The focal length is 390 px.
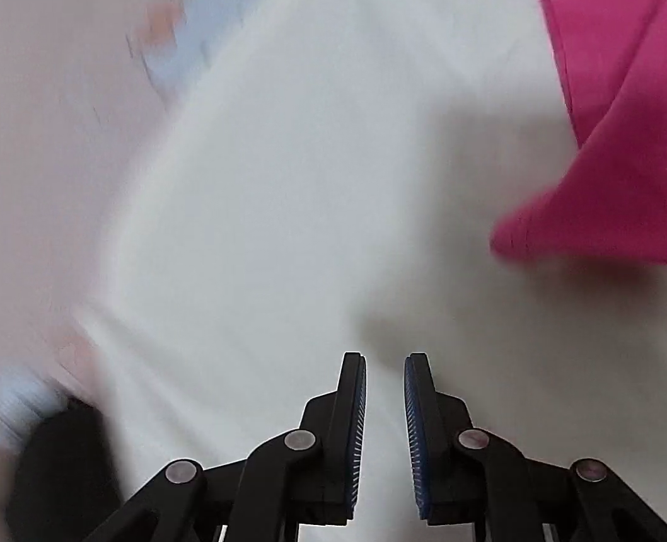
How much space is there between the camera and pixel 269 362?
202mm

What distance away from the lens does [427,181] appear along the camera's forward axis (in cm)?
16.6

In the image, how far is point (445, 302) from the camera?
0.472ft

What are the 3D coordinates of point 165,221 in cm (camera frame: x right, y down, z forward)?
(-16.8, -4.7, 36.0)

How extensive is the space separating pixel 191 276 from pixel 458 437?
25.7 centimetres

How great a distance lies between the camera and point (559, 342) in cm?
11.0

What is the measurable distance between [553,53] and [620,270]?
103mm

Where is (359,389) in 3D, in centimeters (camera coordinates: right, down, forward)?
(0.6, 3.1, 9.9)

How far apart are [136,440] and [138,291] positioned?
0.484 feet

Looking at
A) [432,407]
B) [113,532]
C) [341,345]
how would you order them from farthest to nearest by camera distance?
1. [341,345]
2. [432,407]
3. [113,532]

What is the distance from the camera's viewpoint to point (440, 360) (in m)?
0.138

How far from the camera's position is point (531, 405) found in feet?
0.361

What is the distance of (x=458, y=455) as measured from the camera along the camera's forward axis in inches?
2.75

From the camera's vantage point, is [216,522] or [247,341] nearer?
[216,522]

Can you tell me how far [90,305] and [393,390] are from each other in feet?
1.596

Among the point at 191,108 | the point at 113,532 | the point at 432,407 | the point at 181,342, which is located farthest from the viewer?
the point at 191,108

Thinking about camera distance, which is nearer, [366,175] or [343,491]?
[343,491]

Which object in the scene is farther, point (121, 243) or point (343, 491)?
point (121, 243)

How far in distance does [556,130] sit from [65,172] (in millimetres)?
496

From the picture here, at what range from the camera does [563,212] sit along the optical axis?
117 mm

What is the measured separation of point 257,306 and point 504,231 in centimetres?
14.3

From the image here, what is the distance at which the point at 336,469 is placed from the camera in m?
0.073

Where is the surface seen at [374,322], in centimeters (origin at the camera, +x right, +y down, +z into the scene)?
(1.7, 2.2, 16.3)
